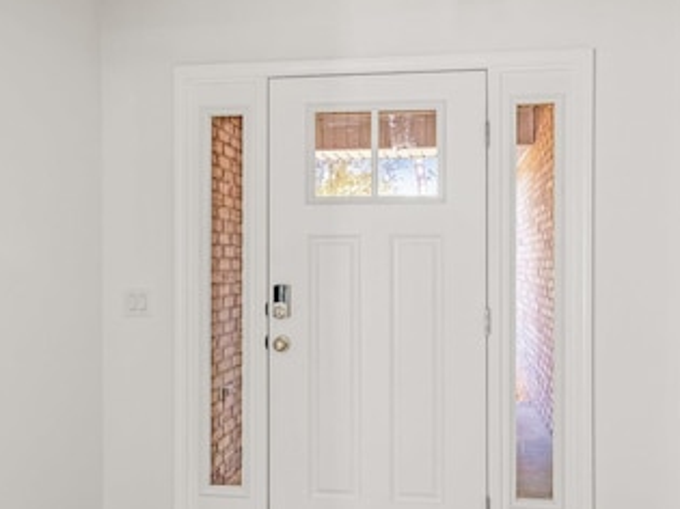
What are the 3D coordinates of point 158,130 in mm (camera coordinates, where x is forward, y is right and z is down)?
(2987, -758, -520)

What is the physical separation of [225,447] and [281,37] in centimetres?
173

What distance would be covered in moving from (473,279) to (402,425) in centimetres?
66

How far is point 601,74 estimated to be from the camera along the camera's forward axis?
267 cm

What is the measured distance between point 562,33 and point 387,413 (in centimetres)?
165

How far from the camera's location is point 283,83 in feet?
9.49

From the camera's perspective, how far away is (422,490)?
2751mm

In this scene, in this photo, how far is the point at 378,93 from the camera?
2825 mm

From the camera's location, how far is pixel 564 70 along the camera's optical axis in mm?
2682

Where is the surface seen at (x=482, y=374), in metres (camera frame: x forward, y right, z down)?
(2.71, 0.57, 0.47)

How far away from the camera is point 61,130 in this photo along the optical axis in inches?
107

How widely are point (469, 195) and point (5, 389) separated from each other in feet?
5.92

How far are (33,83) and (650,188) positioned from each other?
2307 mm

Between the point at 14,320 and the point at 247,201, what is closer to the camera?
the point at 14,320

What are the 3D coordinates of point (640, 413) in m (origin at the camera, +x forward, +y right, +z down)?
(2.61, 1.16, 0.61)

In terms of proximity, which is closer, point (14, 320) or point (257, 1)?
point (14, 320)

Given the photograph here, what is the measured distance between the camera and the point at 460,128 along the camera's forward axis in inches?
109

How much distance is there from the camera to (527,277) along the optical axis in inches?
107

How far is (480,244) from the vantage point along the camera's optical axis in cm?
273

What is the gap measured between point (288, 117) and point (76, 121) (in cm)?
83
